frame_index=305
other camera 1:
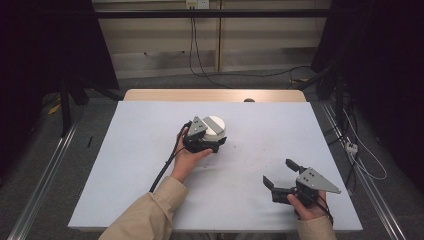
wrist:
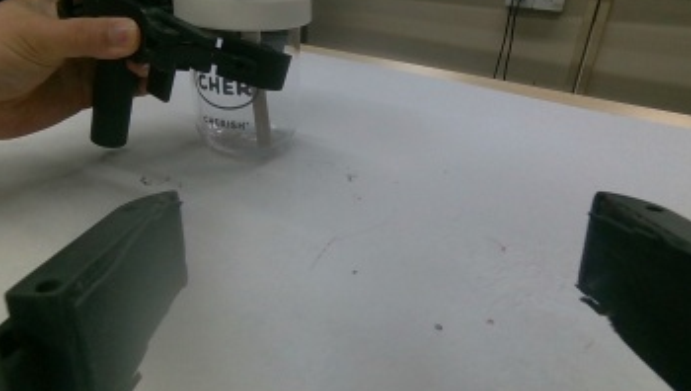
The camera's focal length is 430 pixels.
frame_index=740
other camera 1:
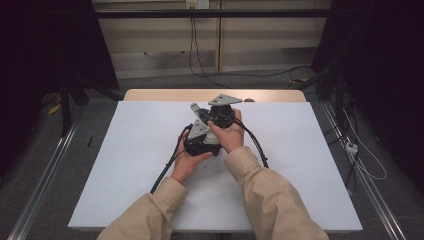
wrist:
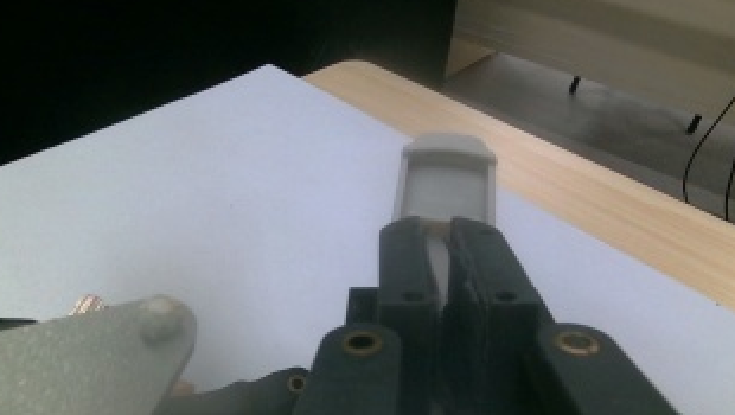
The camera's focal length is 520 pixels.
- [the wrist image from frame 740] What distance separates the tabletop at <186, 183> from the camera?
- Looking through the camera, the tabletop at <186, 183> is about 34.5 cm away.
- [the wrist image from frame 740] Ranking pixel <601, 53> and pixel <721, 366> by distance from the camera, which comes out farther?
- Measured from the camera, the farther of pixel <601, 53> and pixel <721, 366> is pixel <601, 53>.
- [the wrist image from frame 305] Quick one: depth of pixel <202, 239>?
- In camera coordinates, pixel <202, 239> has a depth of 22.0 cm.
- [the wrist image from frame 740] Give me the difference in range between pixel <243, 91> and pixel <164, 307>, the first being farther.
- Behind pixel <164, 307>, at a greater camera distance, sits pixel <243, 91>, by 37.6 cm.
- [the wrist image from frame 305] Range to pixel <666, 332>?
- Pixel <666, 332> lies at roughly 7.4 cm from the camera.
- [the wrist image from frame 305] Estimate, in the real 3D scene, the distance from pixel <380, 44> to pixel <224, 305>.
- Straight-line distance, pixel <380, 44> to pixel <224, 305>: 159.4 cm.
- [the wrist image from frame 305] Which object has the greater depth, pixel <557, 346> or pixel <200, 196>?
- Of pixel <557, 346> and pixel <200, 196>, the one farther from the camera is pixel <200, 196>.
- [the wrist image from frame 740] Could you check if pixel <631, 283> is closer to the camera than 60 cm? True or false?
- True.
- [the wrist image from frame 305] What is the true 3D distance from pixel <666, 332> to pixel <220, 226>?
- The real-world distance between pixel <666, 332> and pixel <220, 226> is approximately 19.8 cm.
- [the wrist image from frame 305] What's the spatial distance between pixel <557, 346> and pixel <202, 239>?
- The vector from pixel <557, 346> to pixel <202, 239> has a length of 16.7 cm.
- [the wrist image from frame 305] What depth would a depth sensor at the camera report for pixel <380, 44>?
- Judging by eye, pixel <380, 44> is 163.6 cm from the camera.
